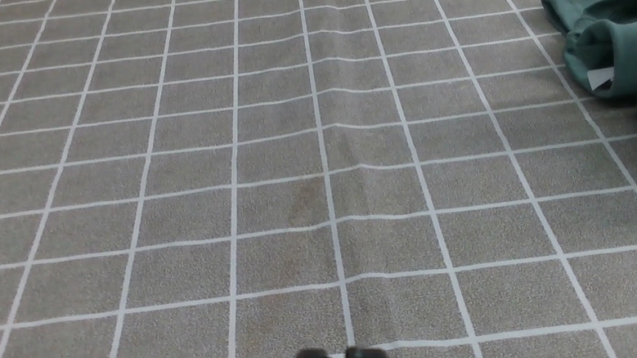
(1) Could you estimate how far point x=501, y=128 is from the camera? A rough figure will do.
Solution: Approximately 16 inches.
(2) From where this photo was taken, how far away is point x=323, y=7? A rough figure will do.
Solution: Approximately 21 inches.
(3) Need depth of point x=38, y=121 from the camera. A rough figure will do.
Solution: Approximately 18 inches.
